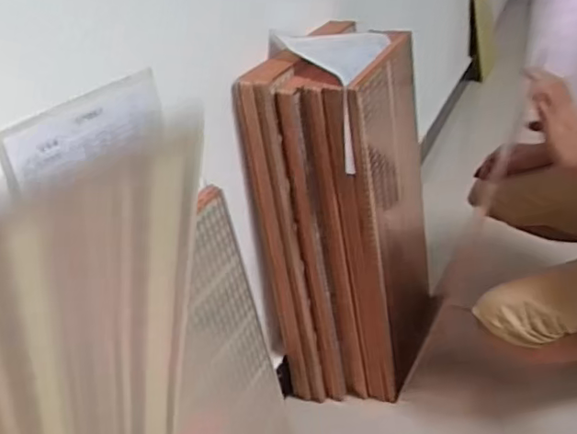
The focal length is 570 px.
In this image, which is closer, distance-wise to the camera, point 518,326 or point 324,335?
point 518,326

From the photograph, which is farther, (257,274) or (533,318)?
(257,274)

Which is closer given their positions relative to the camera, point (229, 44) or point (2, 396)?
point (2, 396)

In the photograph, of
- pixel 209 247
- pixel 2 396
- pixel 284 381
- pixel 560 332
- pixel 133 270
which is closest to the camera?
pixel 2 396

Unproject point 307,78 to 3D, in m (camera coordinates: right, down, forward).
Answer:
(0.027, -0.197, 0.811)

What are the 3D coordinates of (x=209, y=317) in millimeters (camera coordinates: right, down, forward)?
(-93, 119, 674)

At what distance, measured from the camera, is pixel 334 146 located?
32.04 inches

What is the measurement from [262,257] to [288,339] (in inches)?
6.63

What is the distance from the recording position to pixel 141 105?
642 mm

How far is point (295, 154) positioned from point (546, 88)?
0.362 metres

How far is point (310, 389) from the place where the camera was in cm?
102.5

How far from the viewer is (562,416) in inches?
45.56

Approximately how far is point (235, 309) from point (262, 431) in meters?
0.188

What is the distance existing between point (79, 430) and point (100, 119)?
44.9cm

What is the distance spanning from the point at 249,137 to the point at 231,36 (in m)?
0.182

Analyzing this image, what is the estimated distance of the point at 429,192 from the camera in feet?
8.455

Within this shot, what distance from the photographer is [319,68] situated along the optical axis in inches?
32.64

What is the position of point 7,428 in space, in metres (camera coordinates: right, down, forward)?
(-0.078, 0.059, 0.158)

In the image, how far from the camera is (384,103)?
93.9 centimetres

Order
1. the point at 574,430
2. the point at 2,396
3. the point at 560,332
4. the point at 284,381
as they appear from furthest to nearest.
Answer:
the point at 574,430, the point at 284,381, the point at 560,332, the point at 2,396

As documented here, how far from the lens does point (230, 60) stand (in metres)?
0.888

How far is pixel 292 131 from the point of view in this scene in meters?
0.810

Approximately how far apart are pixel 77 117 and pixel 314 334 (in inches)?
22.18
